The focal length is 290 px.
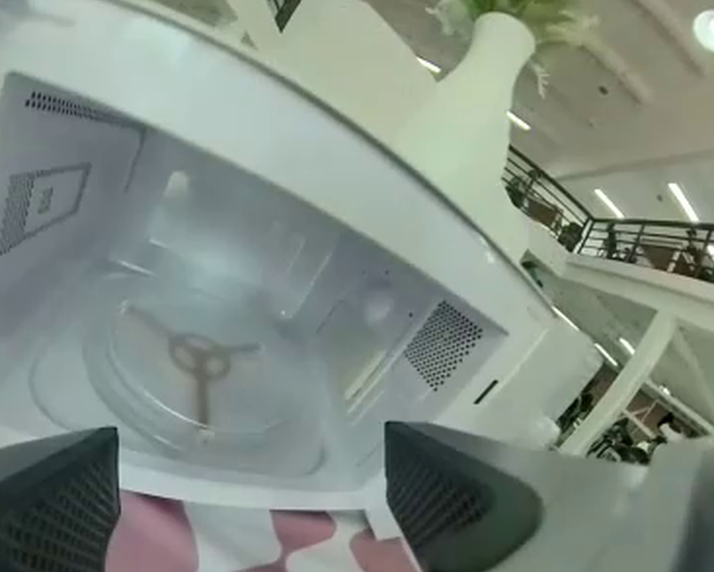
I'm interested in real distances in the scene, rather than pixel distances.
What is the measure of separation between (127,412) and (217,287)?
227 mm

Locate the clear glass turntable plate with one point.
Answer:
[199,381]

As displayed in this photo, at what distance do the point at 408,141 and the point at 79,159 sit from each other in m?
0.263

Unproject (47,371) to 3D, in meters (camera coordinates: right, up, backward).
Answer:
(-0.202, -0.061, -0.123)

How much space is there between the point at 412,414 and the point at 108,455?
20.4 centimetres

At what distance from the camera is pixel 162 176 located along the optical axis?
273 millimetres

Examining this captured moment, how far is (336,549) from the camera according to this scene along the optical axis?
0.694 feet

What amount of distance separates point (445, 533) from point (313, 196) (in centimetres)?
10.7

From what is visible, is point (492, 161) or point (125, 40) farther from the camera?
point (492, 161)

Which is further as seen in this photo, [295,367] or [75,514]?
[295,367]

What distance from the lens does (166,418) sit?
0.174 metres

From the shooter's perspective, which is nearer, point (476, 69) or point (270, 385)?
point (476, 69)

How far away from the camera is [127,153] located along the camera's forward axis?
0.732 feet

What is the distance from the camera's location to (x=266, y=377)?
290 mm

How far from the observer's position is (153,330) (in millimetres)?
240

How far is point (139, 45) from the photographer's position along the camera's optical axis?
0.055m

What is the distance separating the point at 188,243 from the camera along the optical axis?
0.325 meters

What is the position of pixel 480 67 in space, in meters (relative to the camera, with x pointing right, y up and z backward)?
(0.112, 0.175, -0.218)
